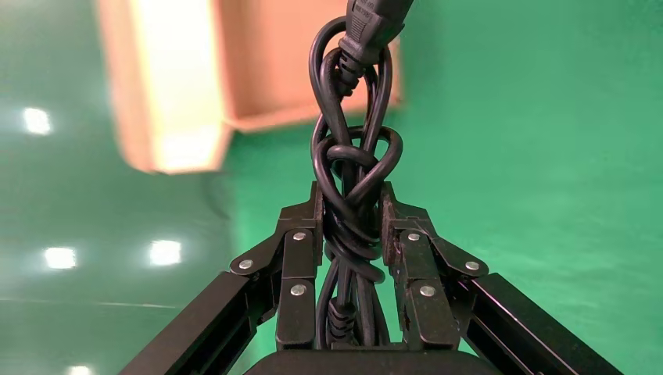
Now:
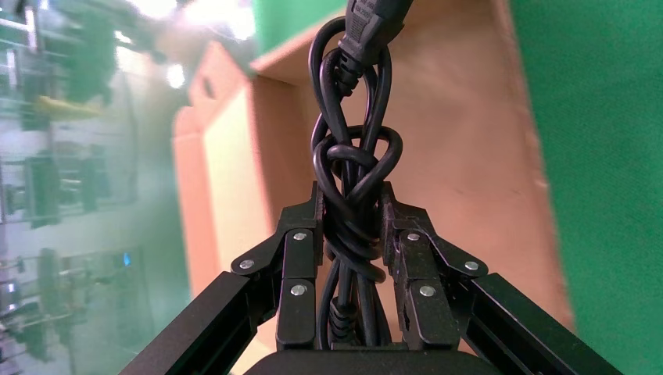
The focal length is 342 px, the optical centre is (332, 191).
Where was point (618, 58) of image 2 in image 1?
out of view
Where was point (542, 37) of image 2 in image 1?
out of view
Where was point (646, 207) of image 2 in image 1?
[451, 22]
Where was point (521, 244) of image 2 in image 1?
[393, 49]
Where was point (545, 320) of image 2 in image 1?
on the gripper
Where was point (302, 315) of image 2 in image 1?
on the gripper
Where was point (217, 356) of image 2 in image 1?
on the gripper
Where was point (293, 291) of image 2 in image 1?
on the gripper
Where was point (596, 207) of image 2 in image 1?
[430, 24]
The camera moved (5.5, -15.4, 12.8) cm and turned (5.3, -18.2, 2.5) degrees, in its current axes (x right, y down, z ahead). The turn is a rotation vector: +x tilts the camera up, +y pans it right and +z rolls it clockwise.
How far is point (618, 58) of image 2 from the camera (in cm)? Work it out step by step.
In image 1: out of view, so can't triangulate
Depth ≈ 17.1 cm
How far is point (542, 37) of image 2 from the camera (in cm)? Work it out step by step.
In image 1: out of view, so can't triangulate
Depth ≈ 18.9 cm
